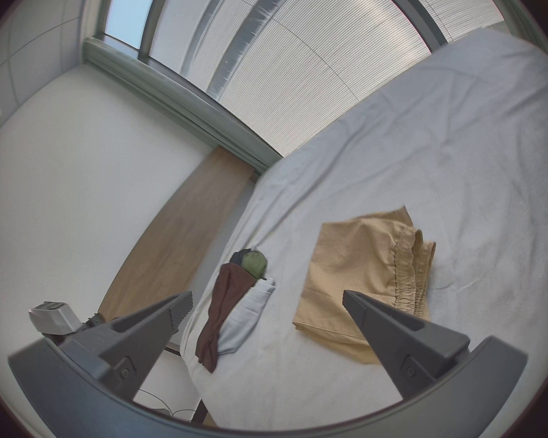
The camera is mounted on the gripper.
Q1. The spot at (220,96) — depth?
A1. In this image, the depth of the spot at (220,96) is roughly 41.0 in.

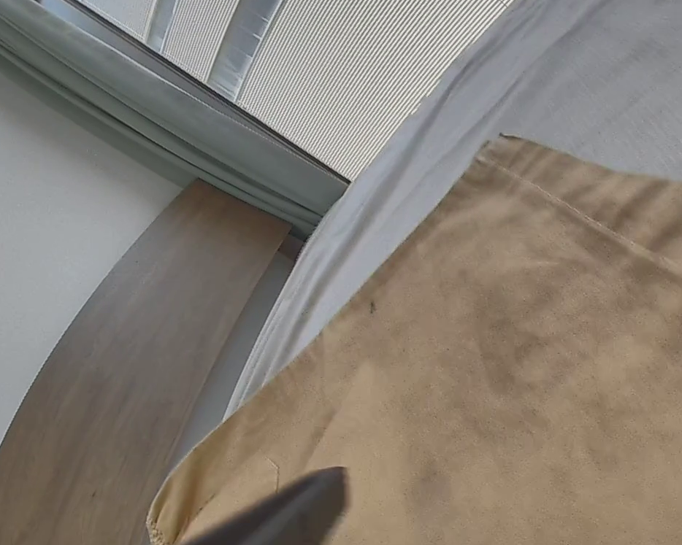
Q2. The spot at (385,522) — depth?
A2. In this image, the depth of the spot at (385,522) is roughly 4.4 in.

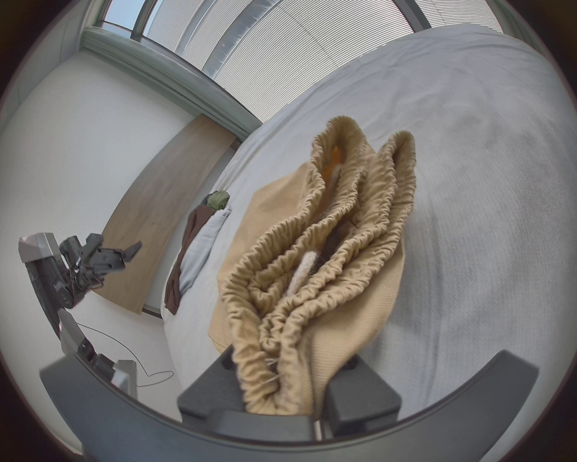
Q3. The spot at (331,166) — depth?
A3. In this image, the depth of the spot at (331,166) is roughly 4.4 in.

